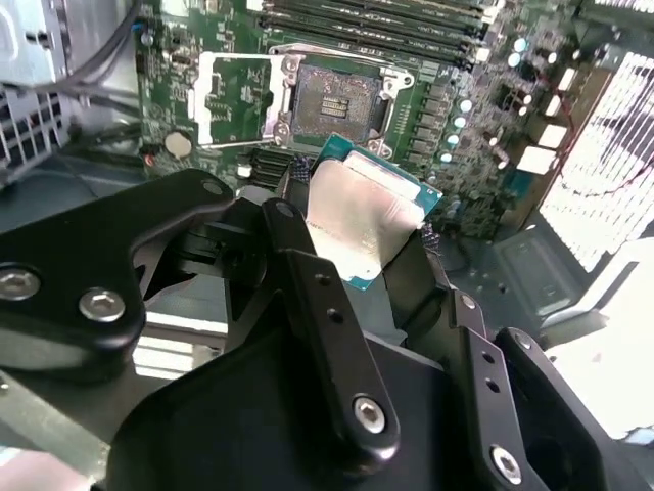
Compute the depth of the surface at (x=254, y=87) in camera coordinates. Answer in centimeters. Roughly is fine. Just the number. 29
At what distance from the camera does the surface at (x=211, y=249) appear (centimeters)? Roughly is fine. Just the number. 10
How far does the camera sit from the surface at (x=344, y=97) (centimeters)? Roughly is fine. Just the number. 29
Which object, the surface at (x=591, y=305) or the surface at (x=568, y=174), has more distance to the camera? surface at (x=568, y=174)
